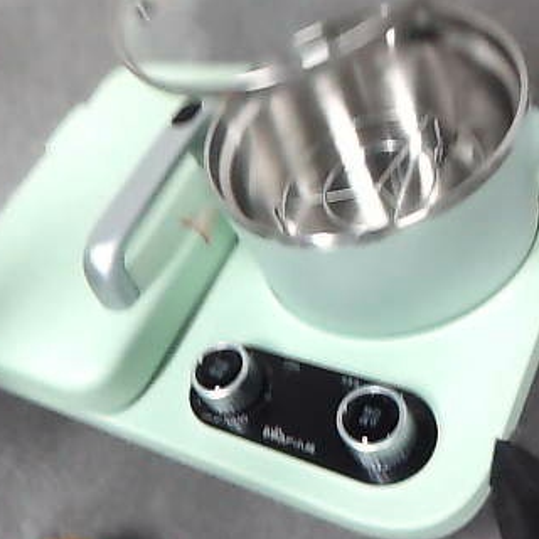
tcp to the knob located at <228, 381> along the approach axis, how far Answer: 23.6 cm
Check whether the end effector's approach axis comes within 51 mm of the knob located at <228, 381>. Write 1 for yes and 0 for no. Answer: 0
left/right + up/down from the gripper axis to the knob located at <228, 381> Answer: 0.3 cm to the left; 11.1 cm down
